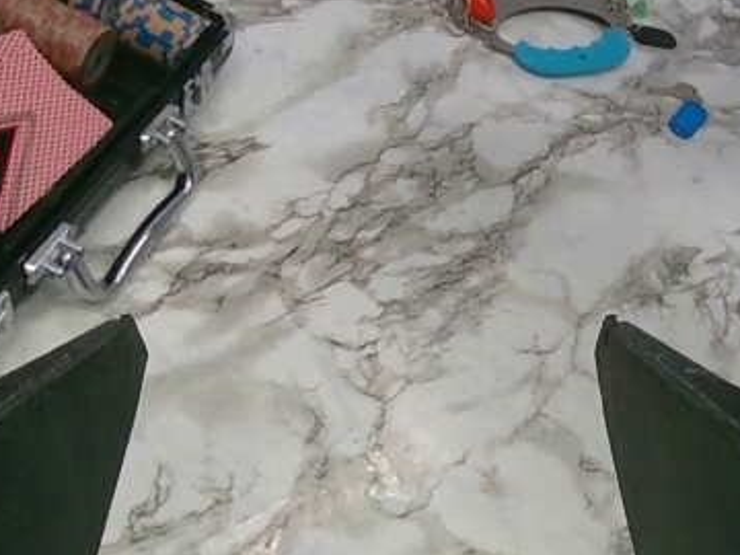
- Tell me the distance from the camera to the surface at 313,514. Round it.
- 38cm.
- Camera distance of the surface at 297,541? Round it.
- 37cm.
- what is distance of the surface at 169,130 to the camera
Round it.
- 43cm.
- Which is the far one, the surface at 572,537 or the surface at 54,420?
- The surface at 572,537.
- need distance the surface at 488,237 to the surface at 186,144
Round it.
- 19cm.
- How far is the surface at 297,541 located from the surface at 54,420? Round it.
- 28cm.
